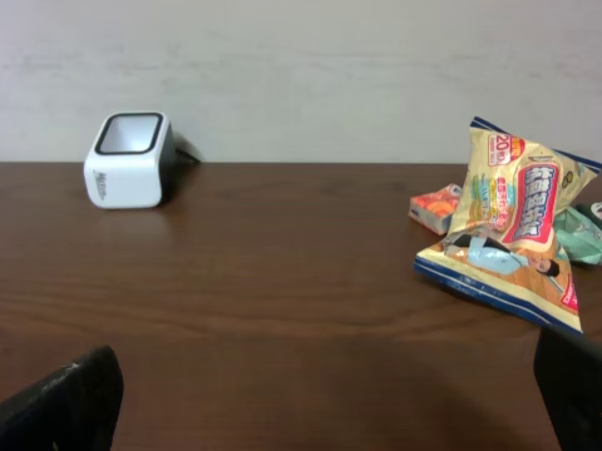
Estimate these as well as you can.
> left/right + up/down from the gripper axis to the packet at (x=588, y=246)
0.253 meters to the right and 0.105 meters down
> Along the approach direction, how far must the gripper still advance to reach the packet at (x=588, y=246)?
0.265 meters
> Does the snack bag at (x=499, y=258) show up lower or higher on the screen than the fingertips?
Higher
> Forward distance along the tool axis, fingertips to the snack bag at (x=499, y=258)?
0.212 meters
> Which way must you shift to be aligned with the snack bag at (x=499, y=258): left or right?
Right
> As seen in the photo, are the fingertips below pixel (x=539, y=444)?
No
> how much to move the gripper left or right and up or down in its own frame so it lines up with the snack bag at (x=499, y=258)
0.145 meters to the right and 0.089 meters down
